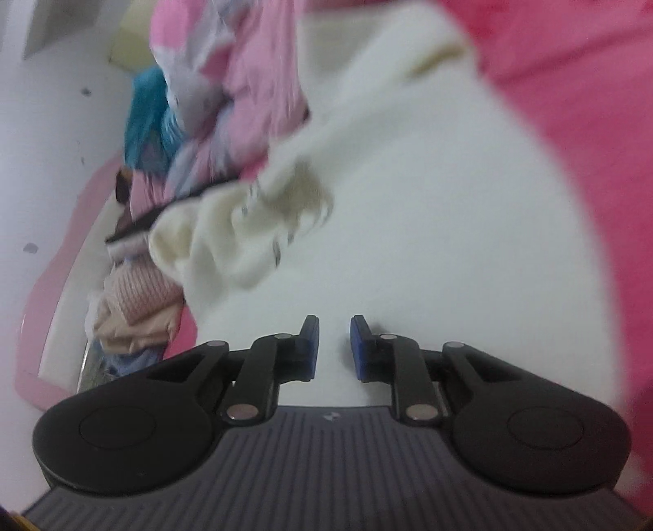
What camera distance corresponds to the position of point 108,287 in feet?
1.78

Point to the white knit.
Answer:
(408, 245)

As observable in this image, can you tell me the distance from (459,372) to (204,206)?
0.31 meters

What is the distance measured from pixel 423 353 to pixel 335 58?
0.31 m

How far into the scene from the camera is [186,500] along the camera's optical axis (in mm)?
33

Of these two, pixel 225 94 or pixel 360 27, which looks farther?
pixel 225 94

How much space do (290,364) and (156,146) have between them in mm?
908

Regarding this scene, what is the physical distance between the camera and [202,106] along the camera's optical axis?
1.988 feet

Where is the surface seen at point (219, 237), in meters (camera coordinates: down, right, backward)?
(-0.026, -0.116, -0.293)

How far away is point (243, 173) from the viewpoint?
56.3 cm

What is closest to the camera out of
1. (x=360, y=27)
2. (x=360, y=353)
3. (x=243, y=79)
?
(x=360, y=353)

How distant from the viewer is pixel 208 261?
0.30 m

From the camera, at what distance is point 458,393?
0.07m

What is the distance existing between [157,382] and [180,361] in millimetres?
13

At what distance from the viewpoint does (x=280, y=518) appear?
3.3 cm

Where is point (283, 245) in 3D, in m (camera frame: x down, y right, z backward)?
(-0.014, -0.042, -0.249)

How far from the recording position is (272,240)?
26.1 centimetres

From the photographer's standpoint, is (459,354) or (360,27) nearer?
(459,354)
